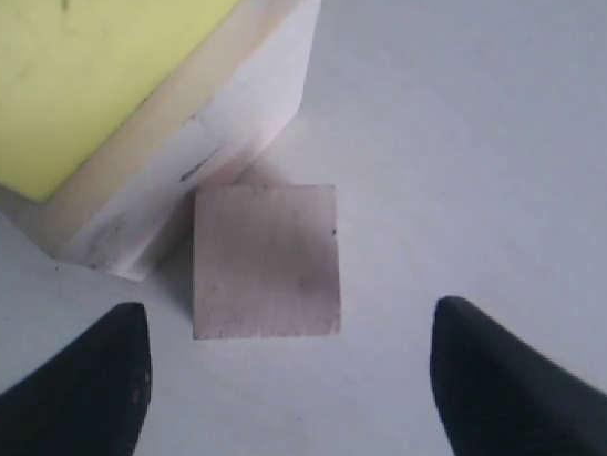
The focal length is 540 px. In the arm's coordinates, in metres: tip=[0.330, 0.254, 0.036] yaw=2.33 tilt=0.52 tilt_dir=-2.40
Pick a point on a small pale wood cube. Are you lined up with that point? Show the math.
Small pale wood cube: pixel (267, 273)
Spot straight below the gripper: (287, 333)
Offset right in the picture ≈ -0.005 m
Offset up in the picture ≈ 0.015 m
Picture right, in the arm's axes = (cos(yaw), sin(yaw)) = (cos(2.33), sin(2.33)) = (-0.688, 0.725)
Picture up, in the arm's axes = (-sin(yaw), cos(yaw)) = (-0.725, -0.688)
Move = offset right × picture right + offset up × picture up = -0.005 × (-0.688, 0.725) + 0.015 × (-0.725, -0.688) = (-0.007, -0.014) m
New position = tip + move = (0.330, 0.254) + (-0.007, -0.014) = (0.323, 0.240) m
Distance to move = √((-0.007)² + (-0.014)²) = 0.016 m
Lined up (within 0.02 m)? 0.016 < 0.02, so yes
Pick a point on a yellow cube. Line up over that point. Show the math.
Yellow cube: pixel (55, 37)
Spot straight below the gripper: (287, 333)
Offset right in the picture ≈ -0.034 m
Offset up in the picture ≈ 0.045 m
Picture right, in the arm's axes = (cos(yaw), sin(yaw)) = (cos(2.33), sin(2.33)) = (-0.688, 0.725)
Picture up, in the arm's axes = (-sin(yaw), cos(yaw)) = (-0.725, -0.688)
Move = offset right × picture right + offset up × picture up = -0.034 × (-0.688, 0.725) + 0.045 × (-0.725, -0.688) = (-0.009, -0.056) m
New position = tip + move = (0.330, 0.254) + (-0.009, -0.056) = (0.321, 0.198) m
Distance to move = √((-0.009)² + (-0.056)²) = 0.057 m
Lined up before the move (within 0.02 m)? 0.057 ≥ 0.02, so no
